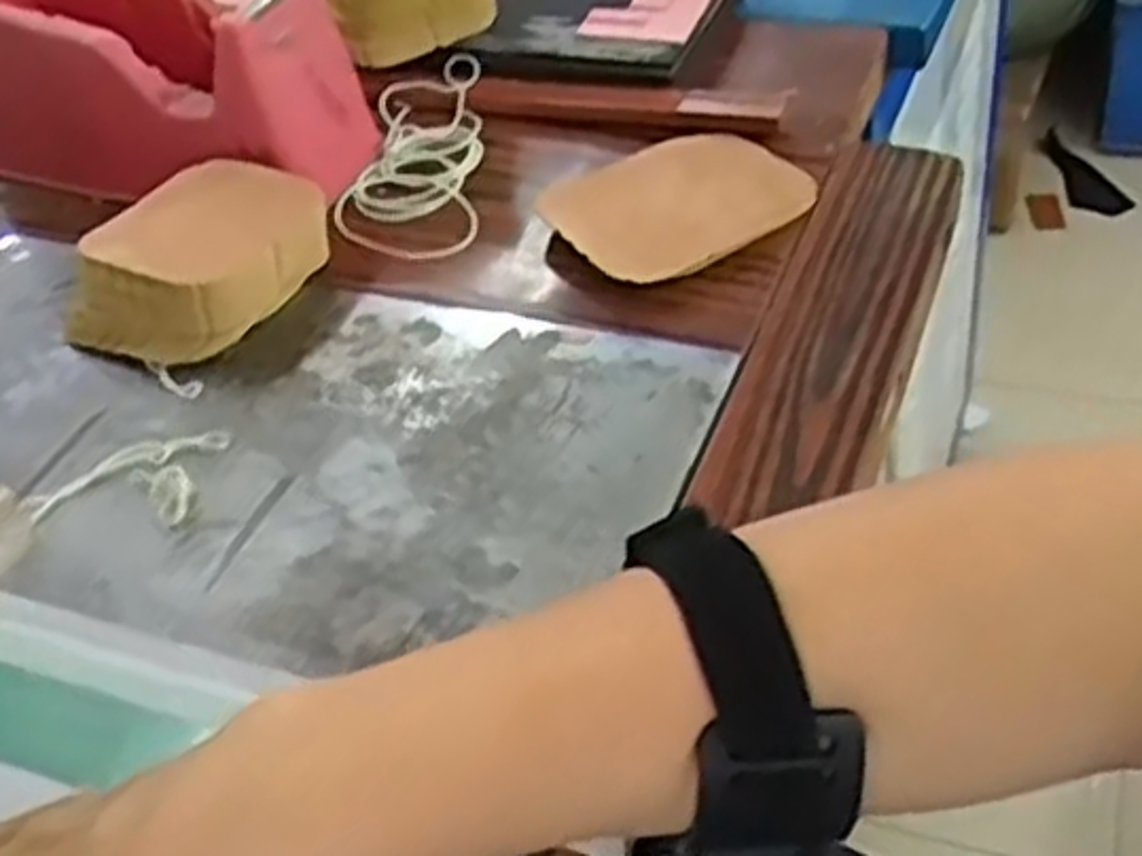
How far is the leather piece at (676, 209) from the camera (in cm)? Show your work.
Opposite edges: (574, 249), (799, 167)
Real size ≈ 9.9 cm
Size in the image = √((799 - 574)² + (249 - 167)²) = 239 px
Focal length ≈ 1320 px
Depth = focal length × real size / size in the image = 1320 × 9.9 / 239 = 54.7 cm
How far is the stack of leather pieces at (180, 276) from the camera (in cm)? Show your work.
Opposite edges: (74, 346), (317, 185)
Real size ≈ 11.9 cm
Size in the image = √((317 - 74)² + (346 - 185)²) = 291 px
Depth = focal length × real size / size in the image = 1320 × 11.9 / 291 = 54.0 cm
